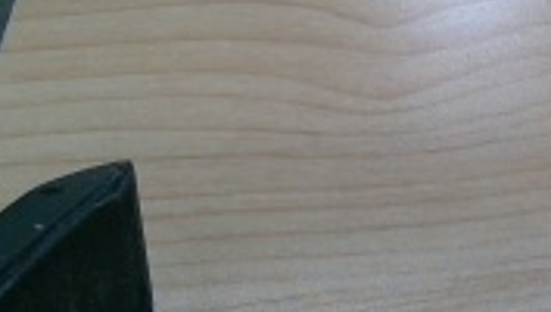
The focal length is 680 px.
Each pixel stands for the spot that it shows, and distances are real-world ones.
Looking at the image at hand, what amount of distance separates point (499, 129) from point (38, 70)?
10.8 cm

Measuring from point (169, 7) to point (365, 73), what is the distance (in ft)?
0.180

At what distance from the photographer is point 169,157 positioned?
15.0 cm

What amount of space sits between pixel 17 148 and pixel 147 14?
1.87 inches

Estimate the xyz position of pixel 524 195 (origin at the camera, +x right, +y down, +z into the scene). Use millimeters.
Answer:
(52, 8, 134)

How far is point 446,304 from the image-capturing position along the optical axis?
121mm

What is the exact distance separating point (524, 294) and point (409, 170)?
0.119ft

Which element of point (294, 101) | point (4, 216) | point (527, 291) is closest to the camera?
point (4, 216)

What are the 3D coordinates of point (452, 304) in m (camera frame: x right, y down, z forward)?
(0.033, 0.027, 0.121)

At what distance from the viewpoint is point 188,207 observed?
0.142 metres

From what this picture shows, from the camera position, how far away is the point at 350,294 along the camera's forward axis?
12.5cm

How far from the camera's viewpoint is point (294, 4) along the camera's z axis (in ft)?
0.585

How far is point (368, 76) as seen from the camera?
160 mm

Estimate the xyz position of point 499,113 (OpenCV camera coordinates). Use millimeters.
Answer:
(51, -10, 148)

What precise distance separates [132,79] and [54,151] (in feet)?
0.080

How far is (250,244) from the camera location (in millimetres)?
134

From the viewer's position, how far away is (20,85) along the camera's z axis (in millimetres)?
169

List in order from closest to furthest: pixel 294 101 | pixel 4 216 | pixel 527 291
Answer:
pixel 4 216, pixel 527 291, pixel 294 101

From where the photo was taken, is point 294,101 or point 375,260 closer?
point 375,260

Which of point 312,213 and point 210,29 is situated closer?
point 312,213

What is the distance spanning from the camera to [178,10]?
7.11 inches
